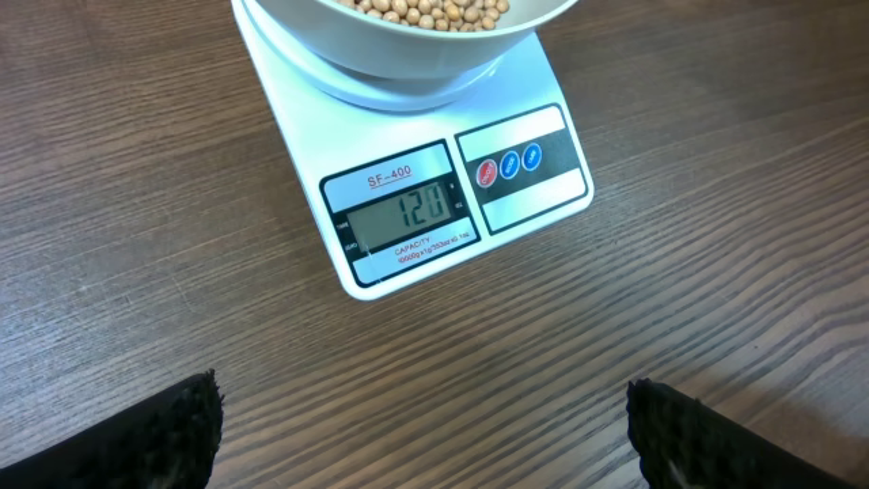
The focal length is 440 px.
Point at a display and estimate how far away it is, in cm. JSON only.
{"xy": [412, 211], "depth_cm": 21.8}
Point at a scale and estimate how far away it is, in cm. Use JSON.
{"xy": [441, 167], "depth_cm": 22.4}
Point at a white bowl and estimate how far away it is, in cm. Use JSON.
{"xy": [387, 49], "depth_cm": 15.1}
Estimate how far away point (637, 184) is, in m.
0.279
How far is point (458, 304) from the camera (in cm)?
23.6
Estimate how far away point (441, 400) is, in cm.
22.6
